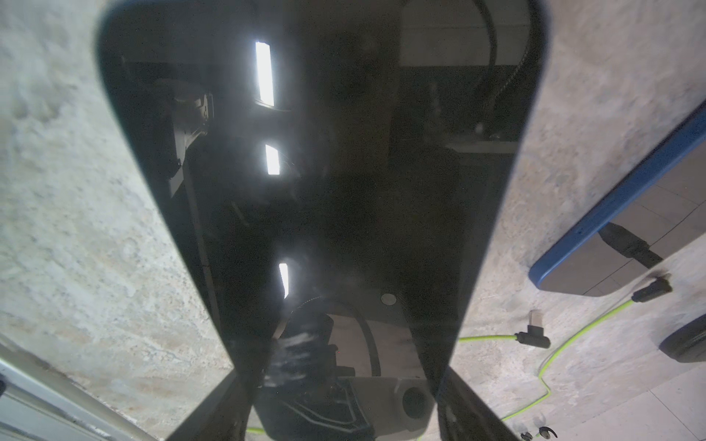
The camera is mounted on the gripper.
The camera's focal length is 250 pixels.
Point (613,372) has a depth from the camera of 11.8 in.
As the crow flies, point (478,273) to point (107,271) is 6.1 in.
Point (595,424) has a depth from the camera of 20.3 in.
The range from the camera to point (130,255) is 3.4 in.
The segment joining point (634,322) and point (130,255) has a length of 13.5 in.
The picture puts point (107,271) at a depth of 3.4 in.
